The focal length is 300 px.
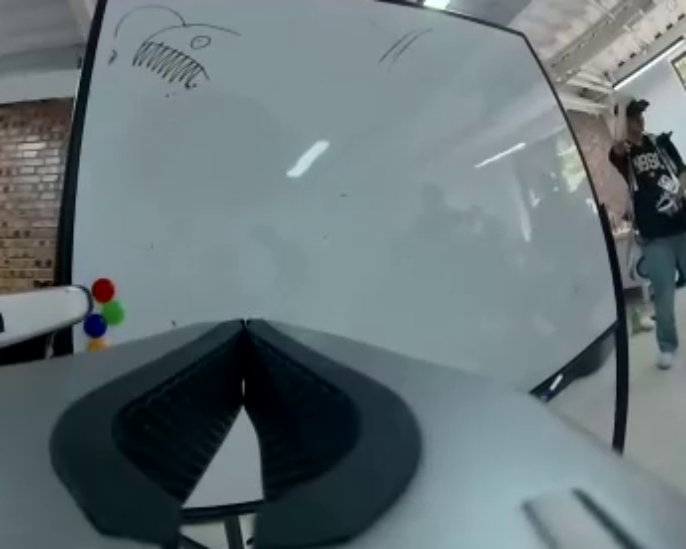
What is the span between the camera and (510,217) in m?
0.577

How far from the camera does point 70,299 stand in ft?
0.426

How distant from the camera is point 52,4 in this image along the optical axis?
667 mm

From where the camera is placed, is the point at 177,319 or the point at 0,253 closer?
the point at 177,319

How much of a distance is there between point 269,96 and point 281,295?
28.5 centimetres

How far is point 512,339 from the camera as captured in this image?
572mm

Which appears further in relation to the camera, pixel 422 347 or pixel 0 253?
pixel 0 253

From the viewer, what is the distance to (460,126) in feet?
1.734

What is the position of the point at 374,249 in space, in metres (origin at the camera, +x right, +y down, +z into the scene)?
(0.046, -0.034, 0.445)

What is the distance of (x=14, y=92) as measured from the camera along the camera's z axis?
902mm

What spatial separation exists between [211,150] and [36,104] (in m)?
1.910

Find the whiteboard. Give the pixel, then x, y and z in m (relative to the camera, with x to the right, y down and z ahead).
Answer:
(354, 213), at (0.019, -0.084, 0.431)

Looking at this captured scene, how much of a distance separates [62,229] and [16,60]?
88.20 inches

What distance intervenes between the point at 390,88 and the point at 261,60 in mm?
230

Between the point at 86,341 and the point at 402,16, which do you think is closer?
the point at 86,341

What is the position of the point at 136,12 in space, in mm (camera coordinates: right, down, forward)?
(-315, -406, 277)

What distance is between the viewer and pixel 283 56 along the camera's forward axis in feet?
1.251

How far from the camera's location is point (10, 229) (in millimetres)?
992
